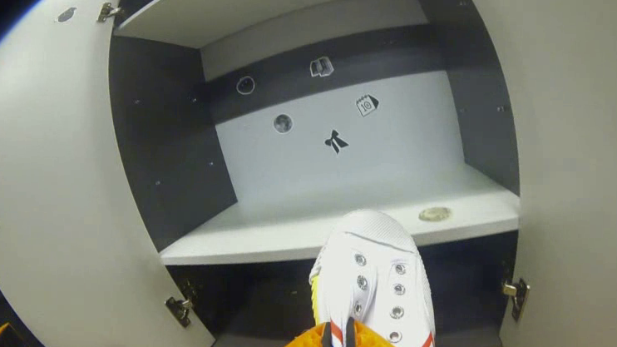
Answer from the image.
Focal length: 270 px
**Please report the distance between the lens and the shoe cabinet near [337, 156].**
It's 507 mm away.

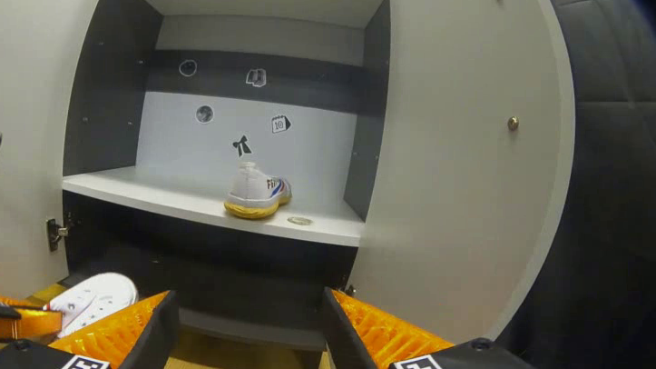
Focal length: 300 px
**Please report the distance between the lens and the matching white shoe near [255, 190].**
It's 351 mm away.

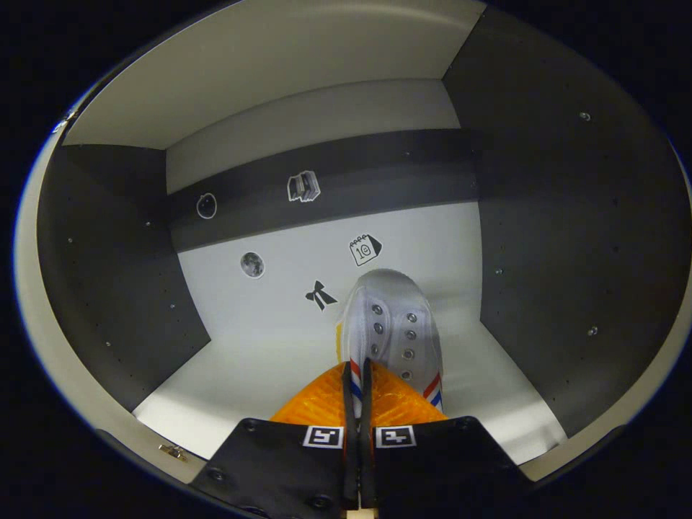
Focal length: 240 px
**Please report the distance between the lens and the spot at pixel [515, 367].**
It's 187 mm away.

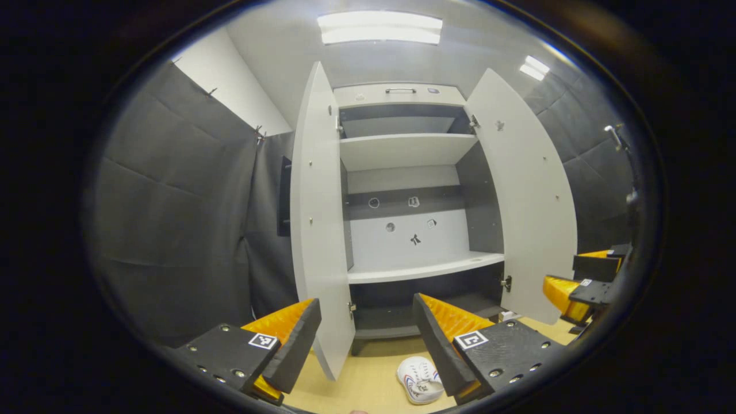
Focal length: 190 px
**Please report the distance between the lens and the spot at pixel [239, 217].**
It's 740 mm away.

